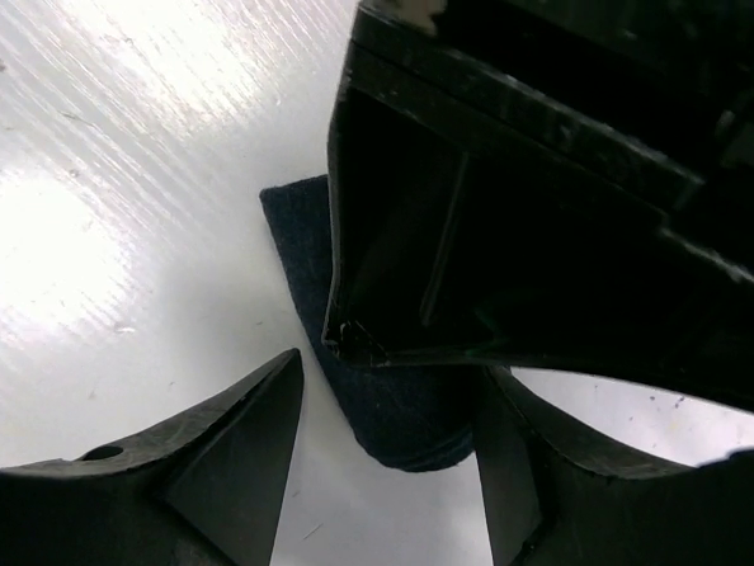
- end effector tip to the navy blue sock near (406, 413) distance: 17 mm
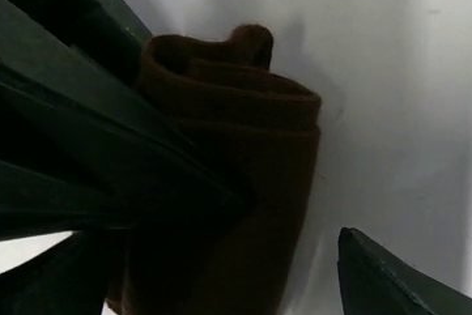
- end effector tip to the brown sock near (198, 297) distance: 20 mm
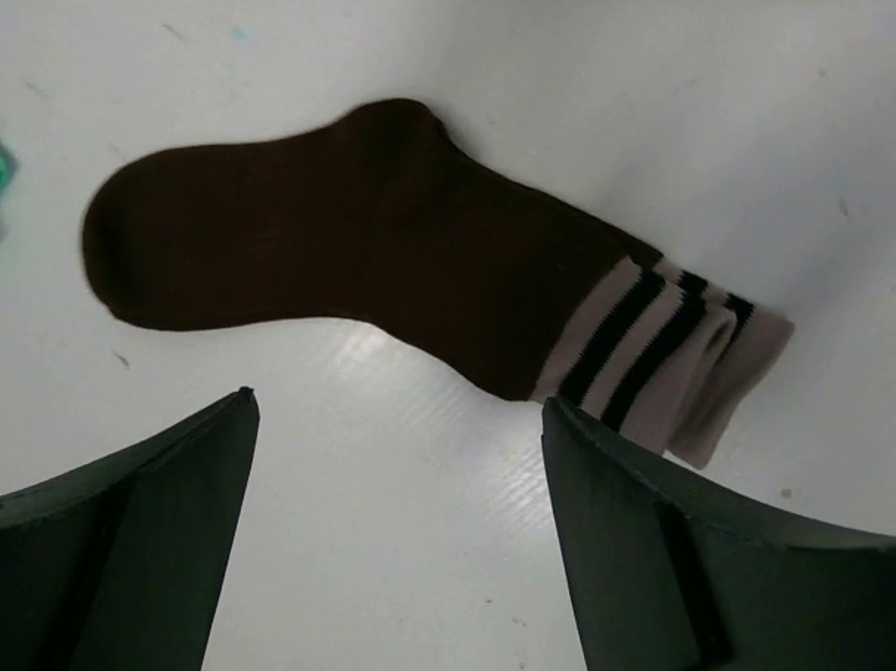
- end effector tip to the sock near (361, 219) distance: 129 mm
